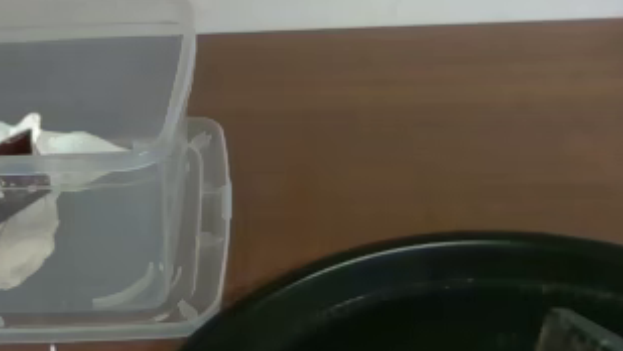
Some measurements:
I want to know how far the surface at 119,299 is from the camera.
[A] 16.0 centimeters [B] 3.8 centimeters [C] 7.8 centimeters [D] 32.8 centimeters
[D]
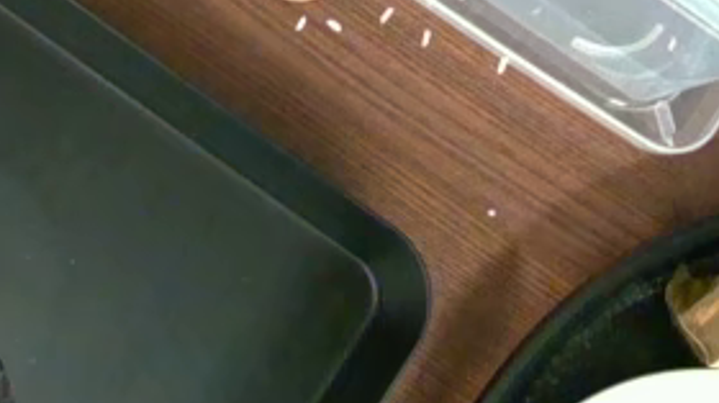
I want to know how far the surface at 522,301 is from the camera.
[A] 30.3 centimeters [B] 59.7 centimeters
[A]
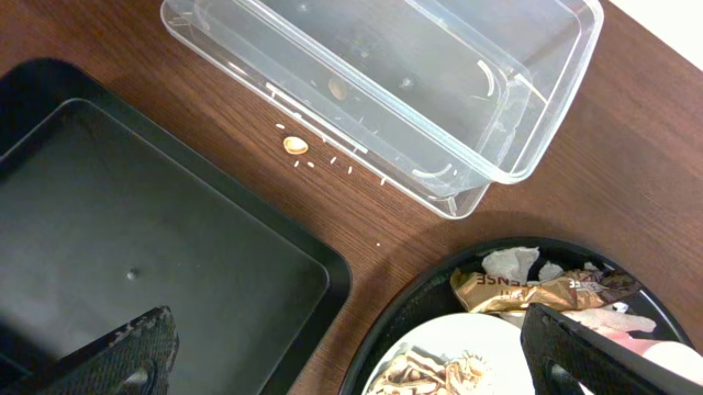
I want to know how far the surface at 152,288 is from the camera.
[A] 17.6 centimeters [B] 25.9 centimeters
[B]
